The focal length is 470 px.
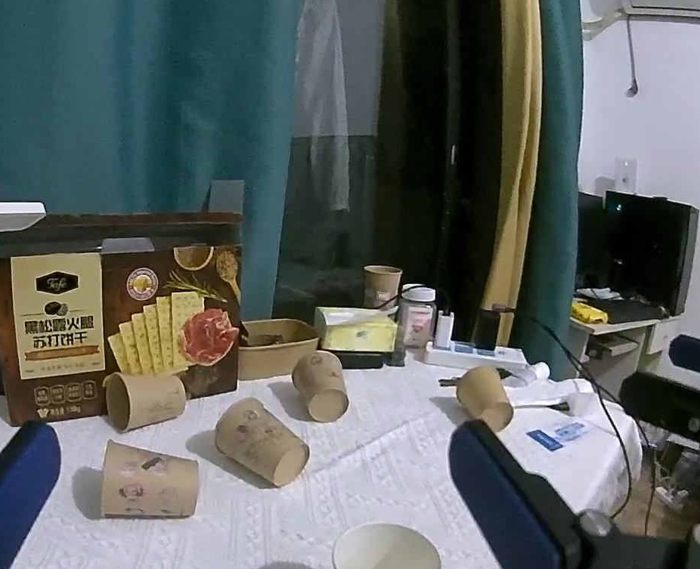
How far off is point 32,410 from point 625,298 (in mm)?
1952

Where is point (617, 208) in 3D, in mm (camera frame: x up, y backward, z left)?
(327, -1791, -1201)

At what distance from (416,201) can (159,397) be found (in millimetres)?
1107

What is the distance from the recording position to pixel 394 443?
1.837 ft

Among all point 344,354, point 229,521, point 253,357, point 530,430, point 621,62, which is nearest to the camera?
point 229,521

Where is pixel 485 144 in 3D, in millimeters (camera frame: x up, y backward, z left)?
(405, -1298, -414)

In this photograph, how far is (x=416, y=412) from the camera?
0.647m

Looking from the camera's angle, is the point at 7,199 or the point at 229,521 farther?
the point at 7,199

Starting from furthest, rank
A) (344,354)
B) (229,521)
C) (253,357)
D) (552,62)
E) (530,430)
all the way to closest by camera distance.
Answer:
(552,62) > (344,354) > (253,357) > (530,430) > (229,521)

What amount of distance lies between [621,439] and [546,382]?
18.6cm

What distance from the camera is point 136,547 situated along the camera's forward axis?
0.319 metres

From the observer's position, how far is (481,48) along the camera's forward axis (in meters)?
1.270

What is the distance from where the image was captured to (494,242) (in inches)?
49.56

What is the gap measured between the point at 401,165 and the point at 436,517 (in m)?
1.210

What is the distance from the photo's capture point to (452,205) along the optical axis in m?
1.360

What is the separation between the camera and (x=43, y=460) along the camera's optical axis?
8.8cm

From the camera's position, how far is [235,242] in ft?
2.008

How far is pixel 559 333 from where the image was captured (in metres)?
1.240

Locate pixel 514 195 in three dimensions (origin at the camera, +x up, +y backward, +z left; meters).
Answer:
(0.236, -1.193, -0.453)

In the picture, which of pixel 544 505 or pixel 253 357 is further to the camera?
pixel 253 357

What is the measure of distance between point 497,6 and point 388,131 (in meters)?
0.566

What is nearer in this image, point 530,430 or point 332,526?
point 332,526
